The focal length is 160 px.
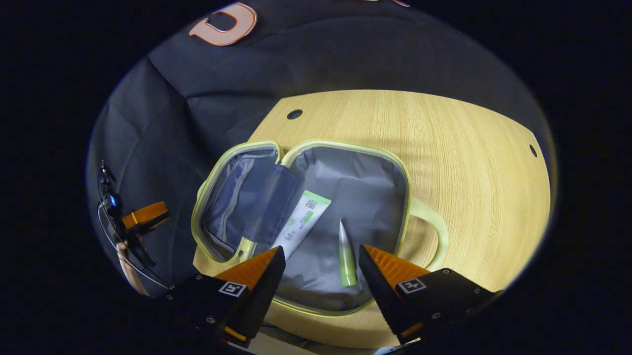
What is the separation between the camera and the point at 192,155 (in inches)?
20.43

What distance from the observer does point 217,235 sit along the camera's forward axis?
0.280 m

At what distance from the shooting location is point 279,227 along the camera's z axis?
0.269 m

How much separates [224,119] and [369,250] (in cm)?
71.2

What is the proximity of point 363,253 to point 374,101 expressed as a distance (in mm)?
442

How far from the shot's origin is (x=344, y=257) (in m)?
0.214

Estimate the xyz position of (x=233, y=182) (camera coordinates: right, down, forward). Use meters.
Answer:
(-0.204, 0.000, 0.352)

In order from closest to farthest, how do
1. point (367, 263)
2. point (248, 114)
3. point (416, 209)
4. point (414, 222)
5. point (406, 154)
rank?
1. point (367, 263)
2. point (416, 209)
3. point (414, 222)
4. point (406, 154)
5. point (248, 114)

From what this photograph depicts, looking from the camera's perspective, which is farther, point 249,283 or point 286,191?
point 286,191

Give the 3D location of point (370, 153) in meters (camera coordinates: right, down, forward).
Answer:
(0.083, -0.052, 0.234)

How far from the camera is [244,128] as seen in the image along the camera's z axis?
614 mm

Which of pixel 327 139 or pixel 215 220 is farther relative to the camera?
pixel 215 220

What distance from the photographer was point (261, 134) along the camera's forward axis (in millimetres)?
490

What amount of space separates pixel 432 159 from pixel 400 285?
299mm

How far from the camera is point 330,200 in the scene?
273 millimetres

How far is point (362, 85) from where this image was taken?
38.5 centimetres

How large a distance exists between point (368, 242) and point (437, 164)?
8.74 inches
